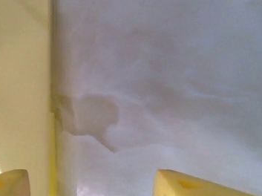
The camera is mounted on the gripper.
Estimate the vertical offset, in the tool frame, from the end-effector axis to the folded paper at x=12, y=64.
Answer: 6 millimetres up.
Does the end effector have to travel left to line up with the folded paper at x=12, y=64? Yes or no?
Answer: Yes.
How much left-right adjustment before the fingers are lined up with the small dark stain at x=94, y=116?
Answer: 2 millimetres right.
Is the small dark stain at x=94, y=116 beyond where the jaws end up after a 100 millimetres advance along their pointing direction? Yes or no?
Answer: No.
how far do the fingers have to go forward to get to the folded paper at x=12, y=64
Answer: 82 millimetres.
